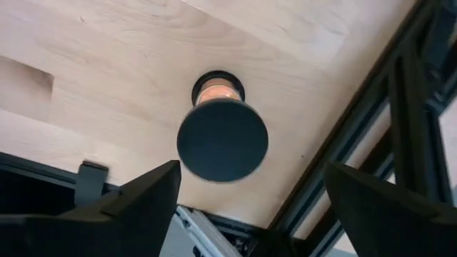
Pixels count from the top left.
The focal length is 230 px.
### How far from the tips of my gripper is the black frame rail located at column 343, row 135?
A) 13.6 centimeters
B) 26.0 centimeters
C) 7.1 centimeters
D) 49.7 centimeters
A)

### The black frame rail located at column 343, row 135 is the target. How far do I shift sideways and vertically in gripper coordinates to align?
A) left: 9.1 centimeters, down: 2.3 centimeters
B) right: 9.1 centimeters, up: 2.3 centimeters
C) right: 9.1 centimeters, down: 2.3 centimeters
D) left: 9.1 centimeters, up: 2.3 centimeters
C)

